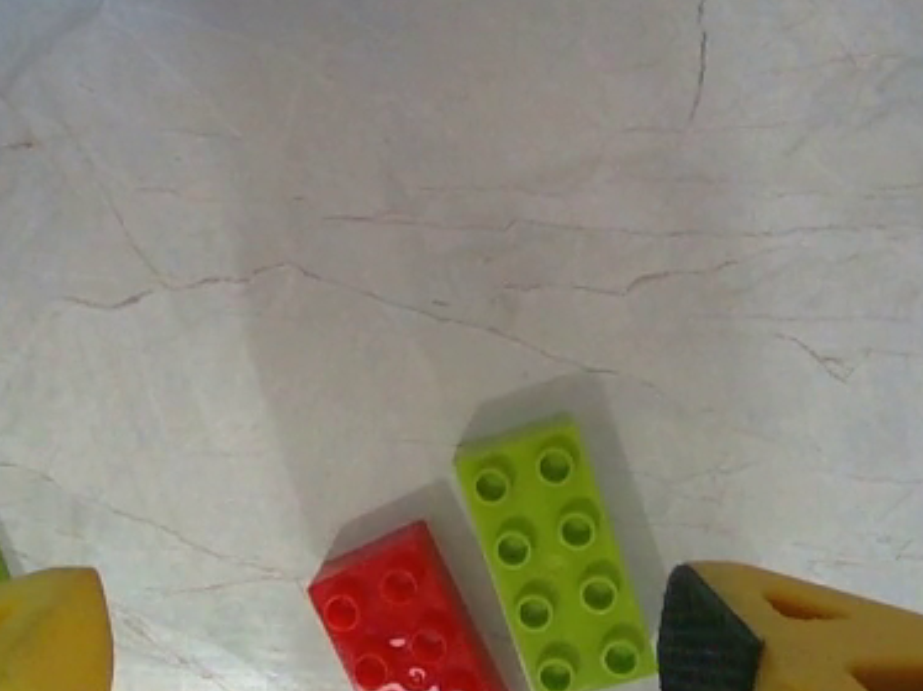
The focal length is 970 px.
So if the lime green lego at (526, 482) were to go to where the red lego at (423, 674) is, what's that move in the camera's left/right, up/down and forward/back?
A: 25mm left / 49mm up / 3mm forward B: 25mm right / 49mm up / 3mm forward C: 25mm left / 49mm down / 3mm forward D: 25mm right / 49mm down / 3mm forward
C: 25mm left / 49mm down / 3mm forward
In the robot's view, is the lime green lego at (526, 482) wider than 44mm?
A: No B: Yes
A: No
